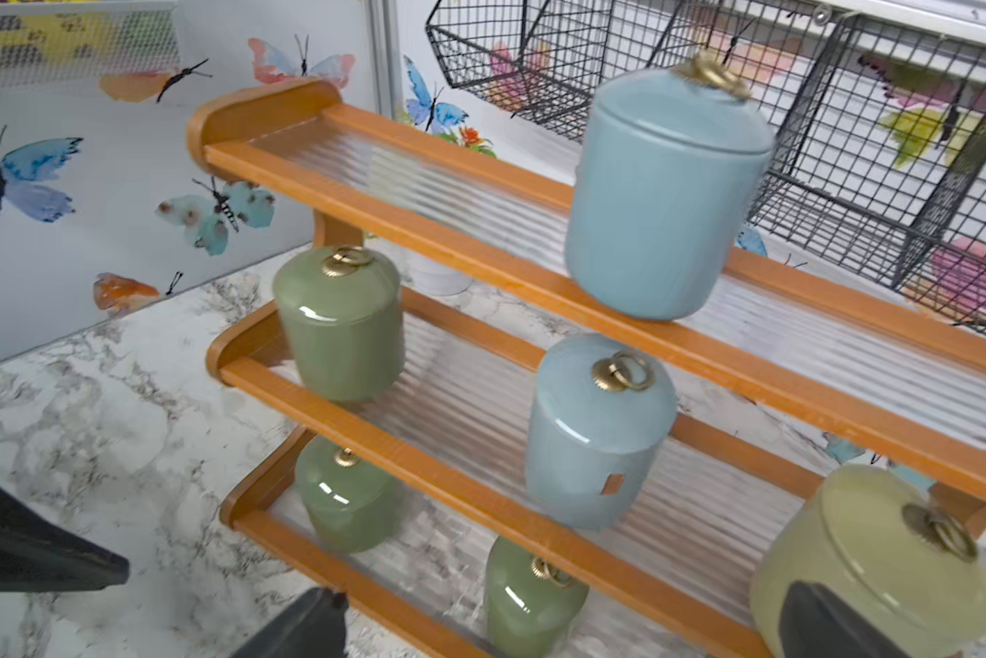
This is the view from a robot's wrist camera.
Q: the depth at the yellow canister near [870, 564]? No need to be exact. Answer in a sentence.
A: The estimated depth of the yellow canister near [870, 564] from the camera is 20 centimetres.
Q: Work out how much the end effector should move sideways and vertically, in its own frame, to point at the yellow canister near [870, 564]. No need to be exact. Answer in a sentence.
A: To line the gripper up with the yellow canister near [870, 564] in its own frame, it should move 14 centimetres right and 8 centimetres down.
